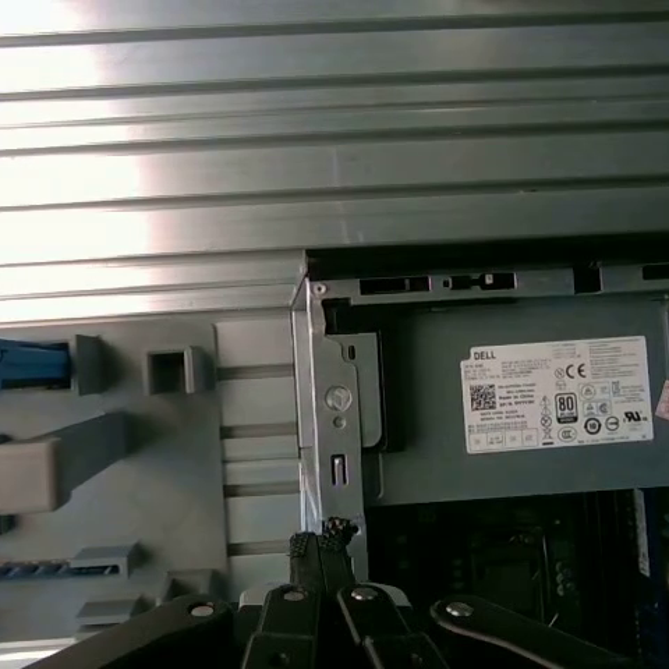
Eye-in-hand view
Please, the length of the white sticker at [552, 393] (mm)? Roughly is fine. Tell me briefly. Looks like 77 mm.
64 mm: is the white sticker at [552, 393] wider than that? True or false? False
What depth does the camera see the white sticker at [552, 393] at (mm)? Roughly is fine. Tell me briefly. 221 mm from the camera.
